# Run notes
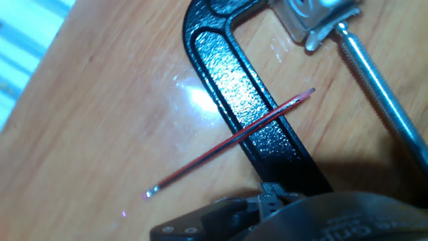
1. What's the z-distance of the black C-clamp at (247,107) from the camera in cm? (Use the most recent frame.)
26.9 cm.
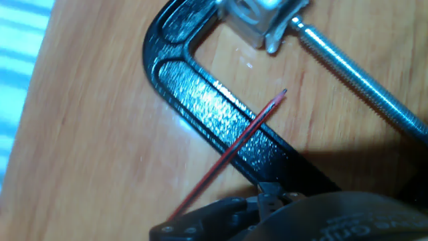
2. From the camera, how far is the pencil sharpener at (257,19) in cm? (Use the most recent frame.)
24.2 cm.
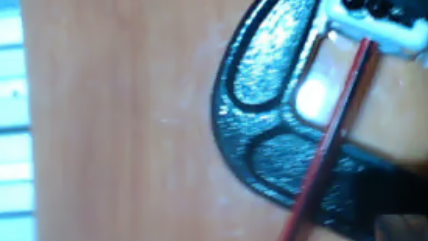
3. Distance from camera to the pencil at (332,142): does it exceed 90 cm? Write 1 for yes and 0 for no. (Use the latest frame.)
0
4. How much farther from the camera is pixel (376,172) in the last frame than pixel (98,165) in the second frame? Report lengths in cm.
7.0 cm.
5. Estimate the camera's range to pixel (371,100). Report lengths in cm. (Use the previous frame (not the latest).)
25.6 cm.
